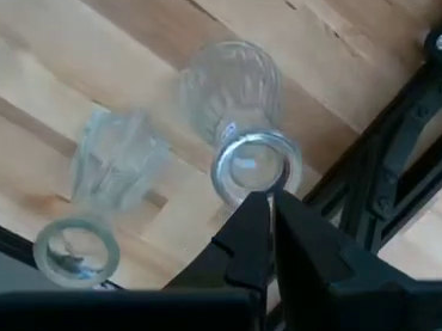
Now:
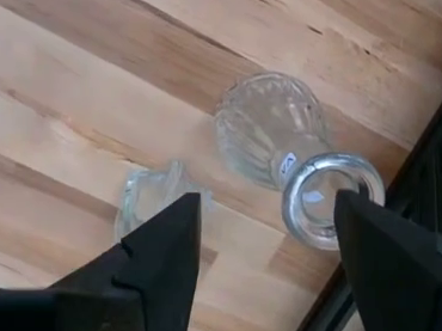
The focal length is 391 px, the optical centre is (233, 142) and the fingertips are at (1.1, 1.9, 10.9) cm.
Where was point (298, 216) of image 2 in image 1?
[225, 178]
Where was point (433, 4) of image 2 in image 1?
out of view
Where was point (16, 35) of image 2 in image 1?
out of view
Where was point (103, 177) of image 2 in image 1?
[66, 113]
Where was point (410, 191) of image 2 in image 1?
[350, 171]
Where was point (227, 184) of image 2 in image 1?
[183, 138]
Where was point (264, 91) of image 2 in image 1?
[228, 58]
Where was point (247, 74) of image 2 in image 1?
[218, 38]
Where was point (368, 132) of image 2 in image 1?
[324, 110]
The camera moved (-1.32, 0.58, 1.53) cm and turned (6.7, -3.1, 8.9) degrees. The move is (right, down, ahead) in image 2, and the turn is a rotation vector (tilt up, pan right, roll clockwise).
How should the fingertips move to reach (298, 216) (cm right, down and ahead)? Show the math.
Match in image 1: (225, 178)
Lens distortion: small
With the camera's turn undone = (225, 178) rotated by (-6.7, 3.1, -8.9) degrees = (256, 224)
Shift in x = 256 − 298 = -42 px
Pixels from centre = 256 − 233 = 23 px
Depth = (focal length × move right − pixels from centre × move ahead) / shift = (391 × (-1.32) − 23 × 1.53) / (-42) = (-516.12 − 35.19) / (-42) = -551.31 / (-42) = 13.1 cm
Right of the camera = (x − centre x) × depth / focal length = (298 − 233) × 13.1 / 391 = 2.2 cm
Down from the camera = (y − centre y) × depth / focal length = (216 − 142) × 13.1 / 391 = 2.5 cm
From the fingertips = (right, down, depth) − fingertips = (2.2, 2.5, 13.1) − (1.1, 1.9, 10.9) = (1.1, 0.6, 2.2) cm
Between the fingers? no
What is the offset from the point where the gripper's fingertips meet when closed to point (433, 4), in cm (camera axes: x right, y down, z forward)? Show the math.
Match in image 1: out of view, so can't triangulate
Estimated depth ≈ 25.9 cm
Right of the camera ≈ 13.4 cm
Down from the camera ≈ -9.2 cm
From the fingertips = (right, down, depth) − fingertips = (13.4, -9.2, 25.9) − (1.1, 1.9, 10.9) = (12.3, -11.1, 15.0) cm
Between the fingers? no
